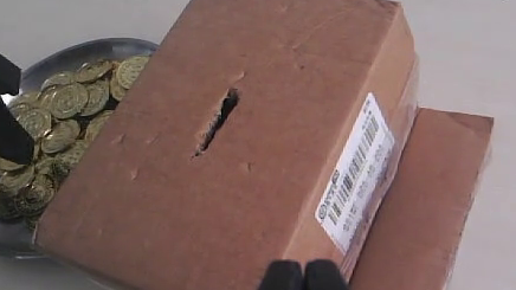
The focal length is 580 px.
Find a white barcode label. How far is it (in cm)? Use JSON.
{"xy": [366, 153], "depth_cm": 30.8}
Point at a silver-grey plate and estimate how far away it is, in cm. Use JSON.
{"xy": [11, 240], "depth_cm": 42.4}
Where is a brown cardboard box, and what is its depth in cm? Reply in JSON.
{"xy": [176, 208], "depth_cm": 28.1}
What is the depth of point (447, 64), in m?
0.424
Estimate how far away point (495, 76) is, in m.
0.408
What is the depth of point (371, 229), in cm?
36.4
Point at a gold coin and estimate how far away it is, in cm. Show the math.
Pixel: (69, 100)
Endpoints: (50, 106), (87, 96)
Size in the image = √((87 − 50)² + (106 − 96)²) = 38 px
Physical size ≈ 3.3 cm
Depth = focal length × physical size ÷ size in the image = 580 × 3.3 ÷ 38 = 50.4 cm
